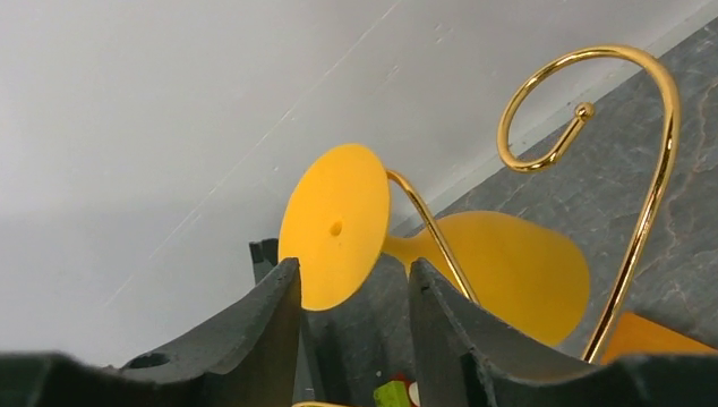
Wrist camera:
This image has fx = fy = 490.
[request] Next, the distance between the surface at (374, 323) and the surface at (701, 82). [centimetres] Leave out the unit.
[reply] 44.3
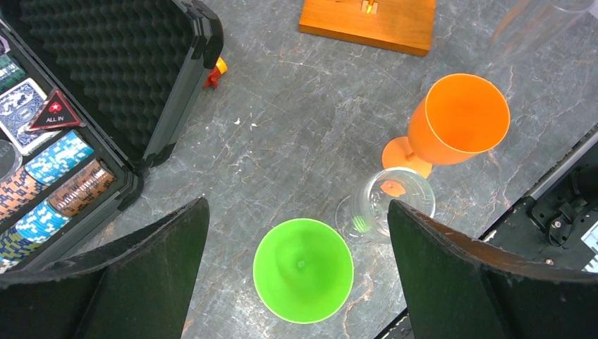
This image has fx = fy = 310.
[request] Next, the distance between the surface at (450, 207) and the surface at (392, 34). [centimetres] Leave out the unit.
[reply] 28.1
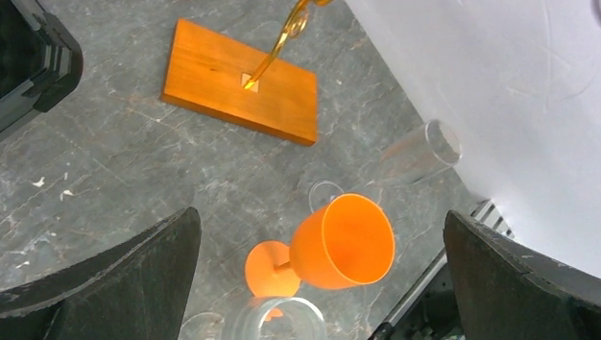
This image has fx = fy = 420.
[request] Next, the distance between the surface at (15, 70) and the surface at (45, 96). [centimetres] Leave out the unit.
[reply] 2.2
